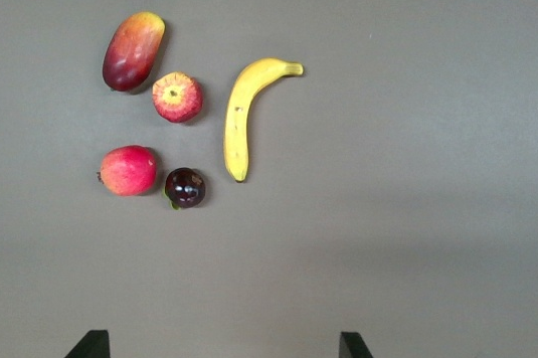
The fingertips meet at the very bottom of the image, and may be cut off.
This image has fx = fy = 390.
- How far left/right, up/down and in/out from the fingertips is the pinkish-red fruit at [128, 169], in m? A rough figure will do.
- About 0.16 m to the left, 0.08 m up and 0.39 m forward.
- Am I to the right of the small red apple at [177, 94], meaning I should slide left? True or false?
- True
- In the wrist cam view, is the small red apple at [177, 94] up or down from where the gripper points, and by how much, in m? A rough figure will do.
- Target offset 0.18 m up.
